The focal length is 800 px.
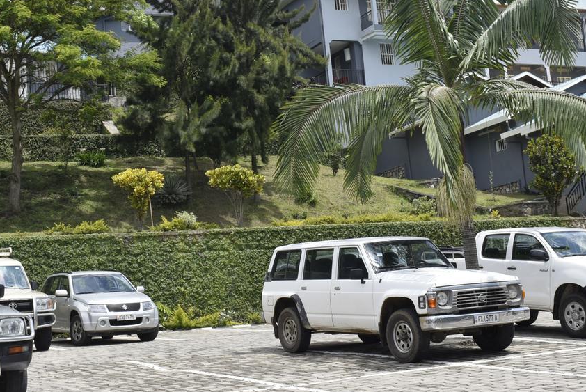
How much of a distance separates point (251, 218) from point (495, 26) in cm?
1999

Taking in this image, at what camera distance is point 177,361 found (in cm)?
1416

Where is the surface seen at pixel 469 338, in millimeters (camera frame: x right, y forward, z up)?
(3357, 15387, -2698)

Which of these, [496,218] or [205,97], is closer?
[496,218]

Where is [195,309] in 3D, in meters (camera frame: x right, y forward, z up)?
(-2.72, 22.29, -3.15)

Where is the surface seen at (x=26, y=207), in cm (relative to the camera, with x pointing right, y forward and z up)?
(-1078, 3211, -45)

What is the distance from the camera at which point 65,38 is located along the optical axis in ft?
99.3

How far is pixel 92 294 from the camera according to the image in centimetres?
1892

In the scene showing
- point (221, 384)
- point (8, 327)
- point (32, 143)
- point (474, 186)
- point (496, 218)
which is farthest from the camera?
point (32, 143)

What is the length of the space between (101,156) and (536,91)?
86.6ft

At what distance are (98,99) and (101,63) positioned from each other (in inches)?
93.4

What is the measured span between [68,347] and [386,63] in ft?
111

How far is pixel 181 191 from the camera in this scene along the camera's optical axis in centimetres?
3455

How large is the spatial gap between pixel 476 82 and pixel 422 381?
8269 millimetres

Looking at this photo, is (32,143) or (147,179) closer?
(147,179)

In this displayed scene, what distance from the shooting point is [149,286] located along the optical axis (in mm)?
21793

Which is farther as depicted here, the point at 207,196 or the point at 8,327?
the point at 207,196

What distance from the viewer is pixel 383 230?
80.0ft

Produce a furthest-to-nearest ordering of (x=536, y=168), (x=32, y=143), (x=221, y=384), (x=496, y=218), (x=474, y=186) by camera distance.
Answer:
(x=32, y=143), (x=536, y=168), (x=496, y=218), (x=474, y=186), (x=221, y=384)

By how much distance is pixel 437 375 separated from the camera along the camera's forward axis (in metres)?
10.8

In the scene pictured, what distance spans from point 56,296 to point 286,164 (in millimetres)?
7056

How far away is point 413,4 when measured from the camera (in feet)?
54.3

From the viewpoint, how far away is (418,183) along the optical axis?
41.6m
